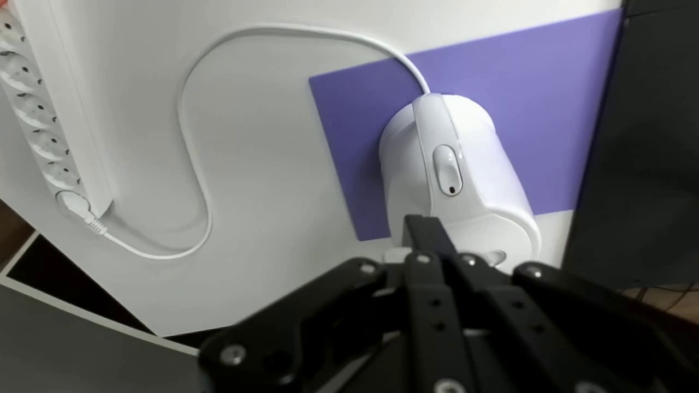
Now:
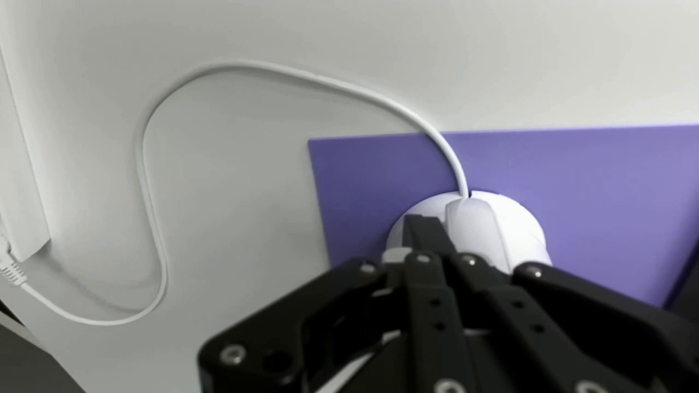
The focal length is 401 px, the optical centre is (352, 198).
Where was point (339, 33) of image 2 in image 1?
out of view
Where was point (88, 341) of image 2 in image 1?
[153, 285]
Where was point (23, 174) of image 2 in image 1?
[89, 147]
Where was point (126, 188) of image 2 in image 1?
[172, 144]
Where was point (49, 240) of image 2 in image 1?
[112, 201]
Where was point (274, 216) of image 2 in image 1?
[291, 145]
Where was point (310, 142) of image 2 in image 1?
[310, 80]
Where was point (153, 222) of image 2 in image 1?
[197, 168]
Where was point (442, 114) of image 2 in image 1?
[405, 39]
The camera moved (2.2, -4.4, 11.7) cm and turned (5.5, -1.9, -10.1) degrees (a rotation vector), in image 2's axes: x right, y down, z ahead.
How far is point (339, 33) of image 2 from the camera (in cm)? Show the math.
Match in image 1: out of view, so can't triangulate
Depth by eye ≈ 26.7 cm
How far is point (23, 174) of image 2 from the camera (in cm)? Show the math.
Match in image 1: (89, 147)
Lens distortion: small
With the camera's turn undone = (89, 147) rotated by (-5.5, 1.9, 10.1) degrees = (120, 144)
Parallax in x = 120 − 23 = 97 px
Pixels from centre = 120 − 352 = -232 px
Depth = (focal length × move right − pixels from centre × move ahead) ÷ parallax = (401 × 2.2 − (-232) × 11.7) ÷ 97 = (882.2 − (-2714.4)) ÷ 97 = 3596.6 ÷ 97 = 37.1 cm
